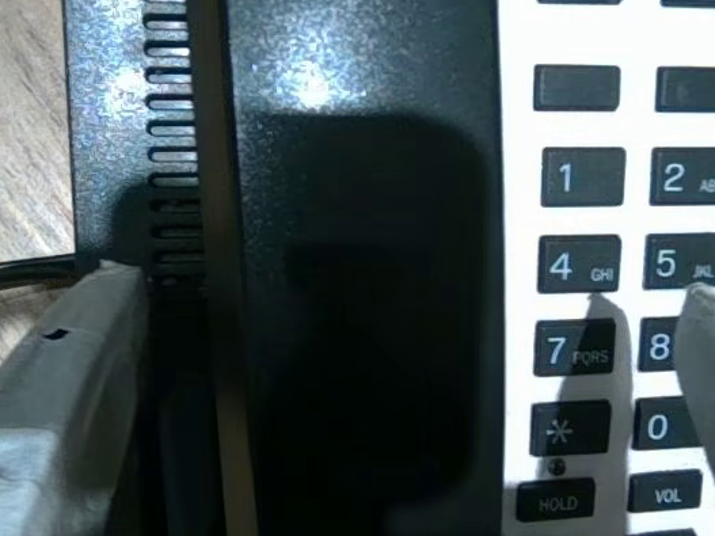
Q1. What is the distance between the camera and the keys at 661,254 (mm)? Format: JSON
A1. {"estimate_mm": 145}

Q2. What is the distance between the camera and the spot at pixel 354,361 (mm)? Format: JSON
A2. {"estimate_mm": 111}

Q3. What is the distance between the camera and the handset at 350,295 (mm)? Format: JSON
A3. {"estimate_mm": 111}

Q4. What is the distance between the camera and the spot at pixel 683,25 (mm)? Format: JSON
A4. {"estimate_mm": 140}

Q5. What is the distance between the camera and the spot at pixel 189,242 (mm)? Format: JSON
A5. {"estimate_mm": 142}

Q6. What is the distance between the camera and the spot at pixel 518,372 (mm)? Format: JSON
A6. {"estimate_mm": 145}

